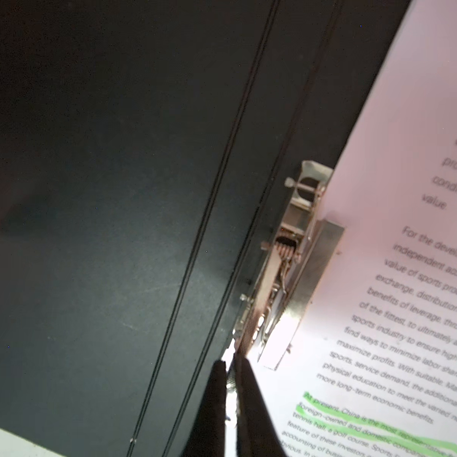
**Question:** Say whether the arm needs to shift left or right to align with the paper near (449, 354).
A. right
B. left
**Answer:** A

